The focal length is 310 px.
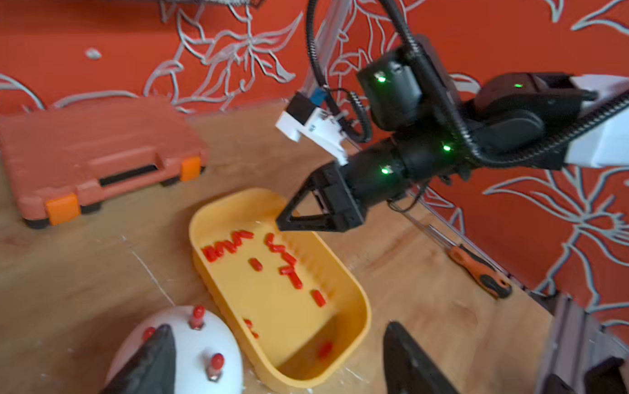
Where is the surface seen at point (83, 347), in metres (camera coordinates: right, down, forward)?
(-0.251, 0.152, 0.317)

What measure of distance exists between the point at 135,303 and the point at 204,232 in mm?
118

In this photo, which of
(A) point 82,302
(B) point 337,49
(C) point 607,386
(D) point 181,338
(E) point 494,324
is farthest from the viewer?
(B) point 337,49

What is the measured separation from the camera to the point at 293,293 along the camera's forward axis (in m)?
0.456

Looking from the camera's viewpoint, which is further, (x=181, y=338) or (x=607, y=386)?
(x=607, y=386)

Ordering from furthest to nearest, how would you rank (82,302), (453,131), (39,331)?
(82,302), (39,331), (453,131)

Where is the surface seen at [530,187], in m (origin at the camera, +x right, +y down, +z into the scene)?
(0.426, -0.022, 0.675)

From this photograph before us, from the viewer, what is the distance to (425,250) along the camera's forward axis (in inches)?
24.84

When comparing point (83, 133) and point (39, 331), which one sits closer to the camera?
point (39, 331)

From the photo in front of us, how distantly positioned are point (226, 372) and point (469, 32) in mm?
705

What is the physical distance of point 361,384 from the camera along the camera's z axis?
41.6cm

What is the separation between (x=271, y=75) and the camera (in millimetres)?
781

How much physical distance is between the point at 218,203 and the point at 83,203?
0.181 metres

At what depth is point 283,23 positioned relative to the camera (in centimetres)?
69.6

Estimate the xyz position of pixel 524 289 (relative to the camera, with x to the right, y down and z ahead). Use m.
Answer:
(0.422, 0.171, 0.707)

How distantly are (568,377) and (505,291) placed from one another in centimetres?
12.9

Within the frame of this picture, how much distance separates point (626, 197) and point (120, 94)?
0.908 m

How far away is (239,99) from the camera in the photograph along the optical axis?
0.748 m

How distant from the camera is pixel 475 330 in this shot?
54.5 cm

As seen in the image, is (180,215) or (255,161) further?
(255,161)

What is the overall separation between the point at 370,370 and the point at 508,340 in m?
0.266

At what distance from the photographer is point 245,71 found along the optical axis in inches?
27.79

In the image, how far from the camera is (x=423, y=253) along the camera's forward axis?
623 mm
